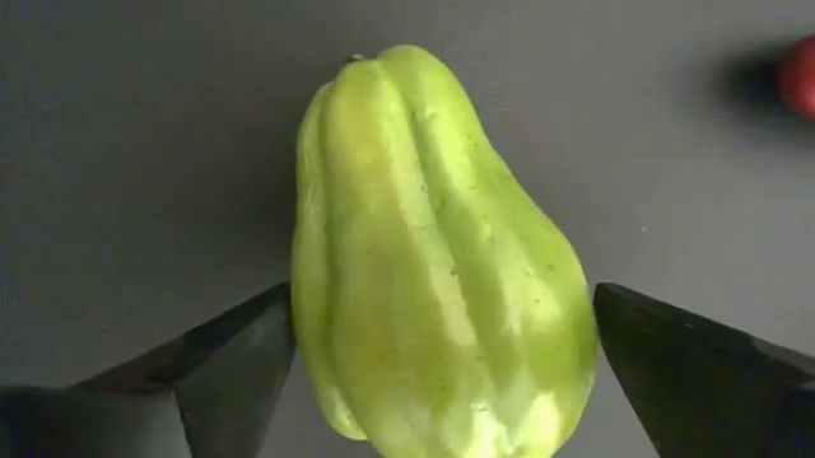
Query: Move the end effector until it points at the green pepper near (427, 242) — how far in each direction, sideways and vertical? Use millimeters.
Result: 7 to the left, 25 up
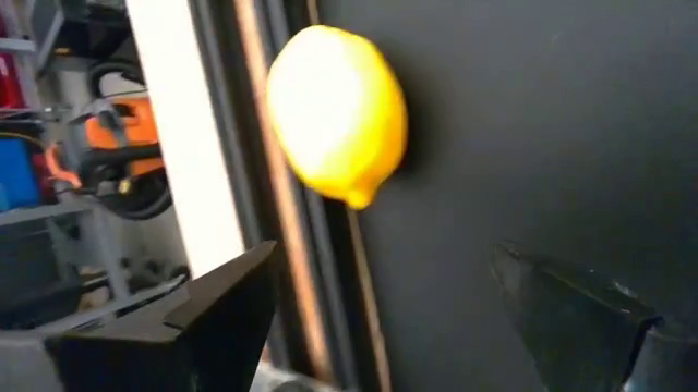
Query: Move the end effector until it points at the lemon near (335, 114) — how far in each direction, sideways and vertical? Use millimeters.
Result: 16 to the left, 42 up
